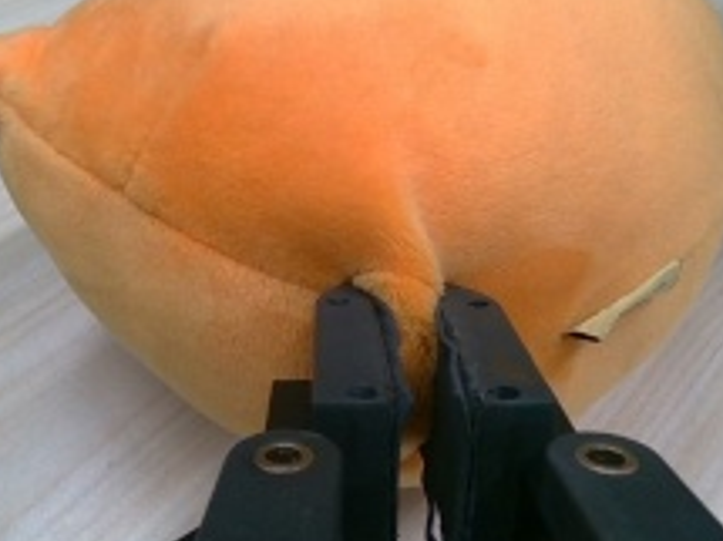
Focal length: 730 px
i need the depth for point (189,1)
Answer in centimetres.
About 10.2 cm.
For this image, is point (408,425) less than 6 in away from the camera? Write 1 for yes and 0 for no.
1
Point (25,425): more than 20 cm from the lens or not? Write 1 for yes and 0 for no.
0
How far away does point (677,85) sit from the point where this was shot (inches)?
About 4.5 in.
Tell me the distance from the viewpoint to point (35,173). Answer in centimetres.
About 11.4 cm.
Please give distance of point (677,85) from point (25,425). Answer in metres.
About 0.149 m.
